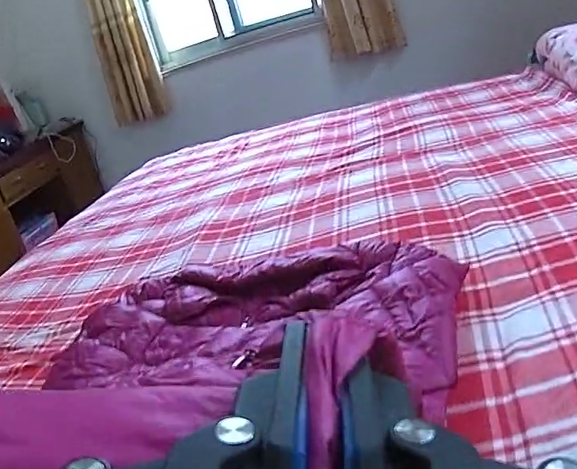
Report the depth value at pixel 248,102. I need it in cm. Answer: Approx. 238.6 cm
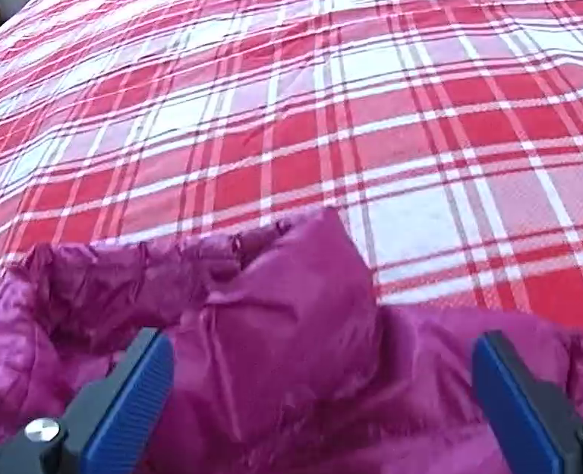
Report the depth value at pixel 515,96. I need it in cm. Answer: Approx. 27.2 cm
